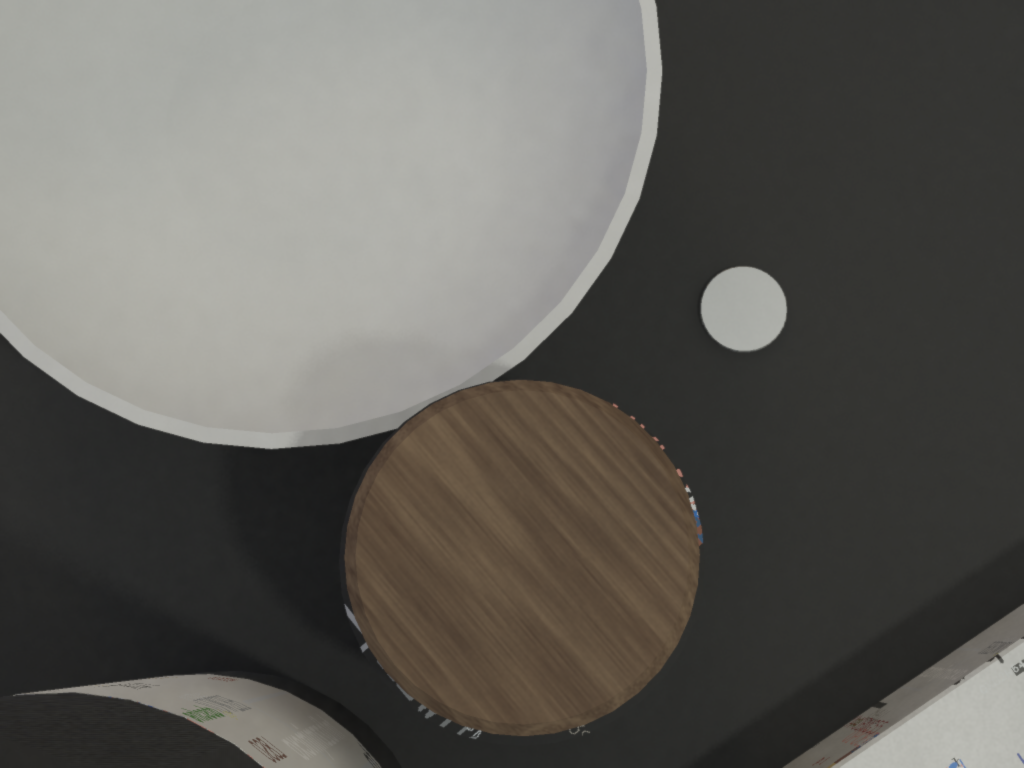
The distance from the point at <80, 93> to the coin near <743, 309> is 15.2 centimetres.
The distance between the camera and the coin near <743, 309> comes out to 42.2 centimetres.
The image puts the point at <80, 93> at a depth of 41.9 centimetres.
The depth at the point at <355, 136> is 42.5 centimetres.
